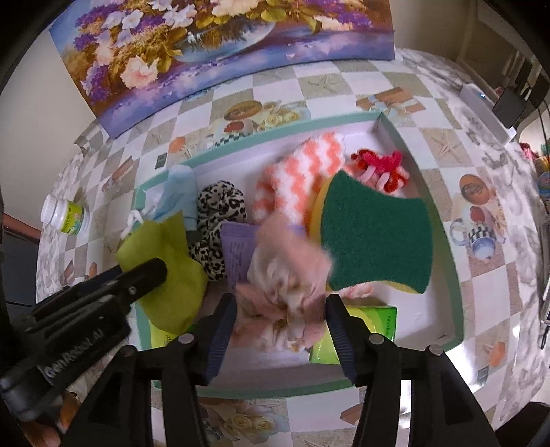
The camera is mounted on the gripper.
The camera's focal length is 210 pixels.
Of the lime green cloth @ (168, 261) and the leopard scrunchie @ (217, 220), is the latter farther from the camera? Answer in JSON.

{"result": true}

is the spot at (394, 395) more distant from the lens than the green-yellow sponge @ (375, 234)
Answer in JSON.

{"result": false}

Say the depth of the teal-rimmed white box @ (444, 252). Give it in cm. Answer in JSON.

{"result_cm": 13.6}

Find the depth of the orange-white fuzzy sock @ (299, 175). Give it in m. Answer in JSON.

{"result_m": 0.139}

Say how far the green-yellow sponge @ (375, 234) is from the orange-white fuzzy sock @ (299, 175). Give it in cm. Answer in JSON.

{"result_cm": 6.3}

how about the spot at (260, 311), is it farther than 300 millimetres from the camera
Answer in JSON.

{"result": false}

